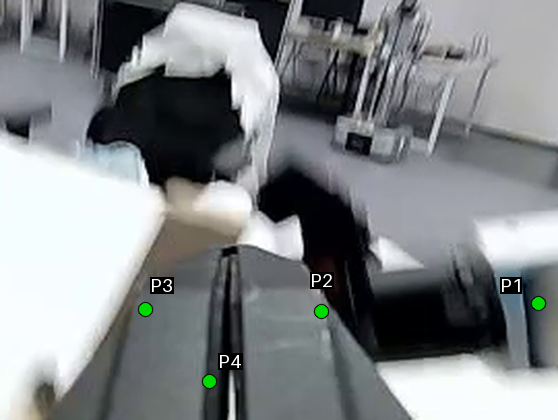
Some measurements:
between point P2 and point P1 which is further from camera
Point P1
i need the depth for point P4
Around 2.6 in
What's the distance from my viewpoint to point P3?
Around 2.9 in
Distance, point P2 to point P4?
Around 0.6 in
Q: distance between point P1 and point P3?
Around 7.6 in
